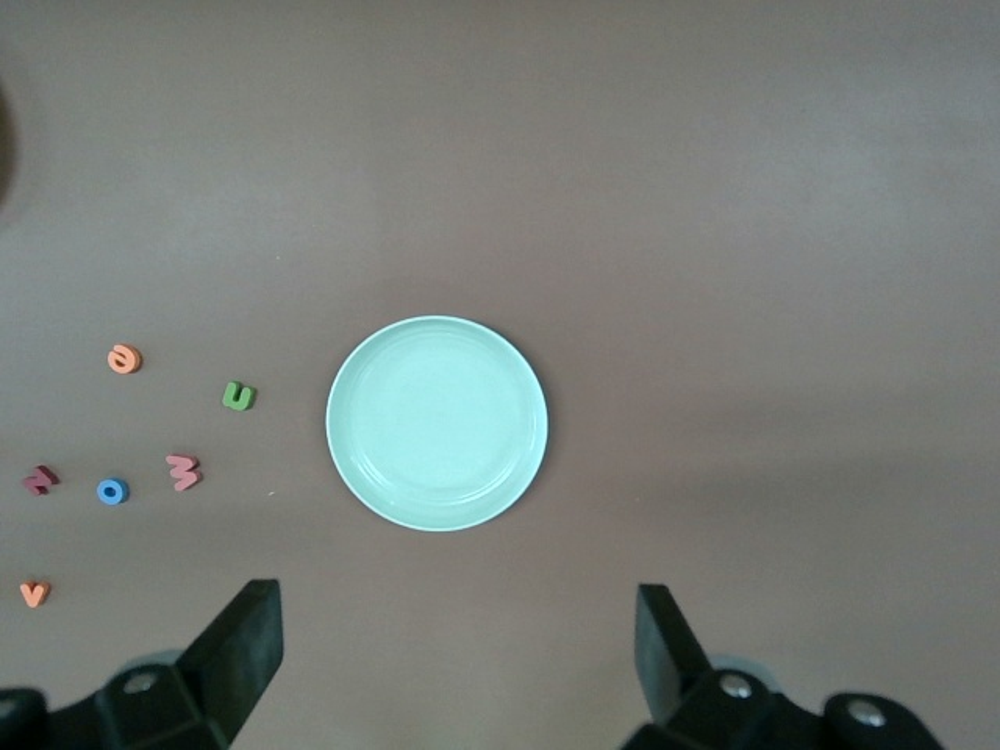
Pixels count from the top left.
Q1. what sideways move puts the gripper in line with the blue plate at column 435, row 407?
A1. 49 mm left

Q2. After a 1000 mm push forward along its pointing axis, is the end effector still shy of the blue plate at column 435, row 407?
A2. no

